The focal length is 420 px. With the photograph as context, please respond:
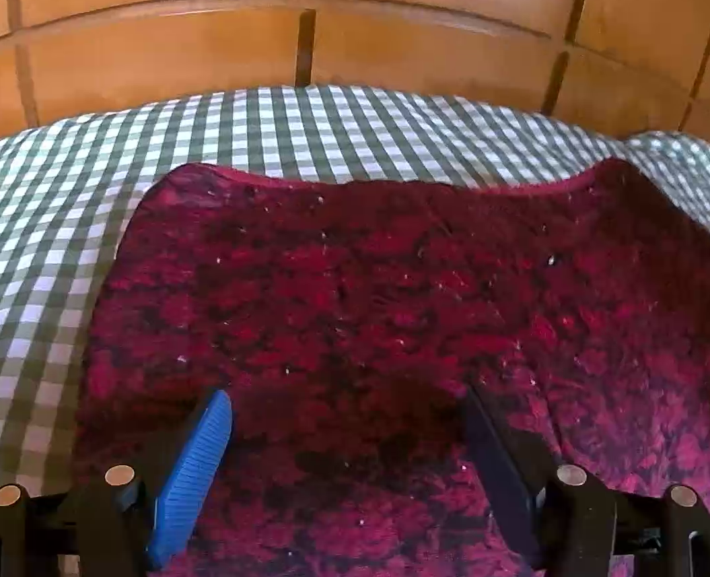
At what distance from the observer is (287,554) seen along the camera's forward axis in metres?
0.094

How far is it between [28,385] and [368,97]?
436 millimetres

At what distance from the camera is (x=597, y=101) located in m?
0.543

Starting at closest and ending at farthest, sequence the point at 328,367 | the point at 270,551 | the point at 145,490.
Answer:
the point at 145,490 < the point at 270,551 < the point at 328,367

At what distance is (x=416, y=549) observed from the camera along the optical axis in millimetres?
98

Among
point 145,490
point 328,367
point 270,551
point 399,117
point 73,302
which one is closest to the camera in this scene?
point 145,490

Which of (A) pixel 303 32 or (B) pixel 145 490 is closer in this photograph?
(B) pixel 145 490

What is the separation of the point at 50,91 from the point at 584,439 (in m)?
0.616

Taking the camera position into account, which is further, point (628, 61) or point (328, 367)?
point (628, 61)

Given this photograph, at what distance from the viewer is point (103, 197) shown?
284 millimetres

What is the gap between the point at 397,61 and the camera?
18.50 inches

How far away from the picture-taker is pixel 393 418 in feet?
0.412

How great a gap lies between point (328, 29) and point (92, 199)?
0.331 m

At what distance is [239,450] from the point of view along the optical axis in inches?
4.44

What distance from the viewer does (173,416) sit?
4.63 inches

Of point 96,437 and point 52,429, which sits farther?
point 52,429

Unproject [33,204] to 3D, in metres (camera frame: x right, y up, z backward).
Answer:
(-0.280, 0.074, -0.277)

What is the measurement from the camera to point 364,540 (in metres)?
0.099

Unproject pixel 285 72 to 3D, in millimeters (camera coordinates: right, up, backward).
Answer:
(-85, 264, -454)

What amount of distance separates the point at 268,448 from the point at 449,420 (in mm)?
57

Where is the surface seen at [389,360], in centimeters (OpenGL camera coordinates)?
(1.2, -2.5, -14.3)

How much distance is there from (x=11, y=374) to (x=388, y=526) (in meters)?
0.205

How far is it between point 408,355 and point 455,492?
0.052 m
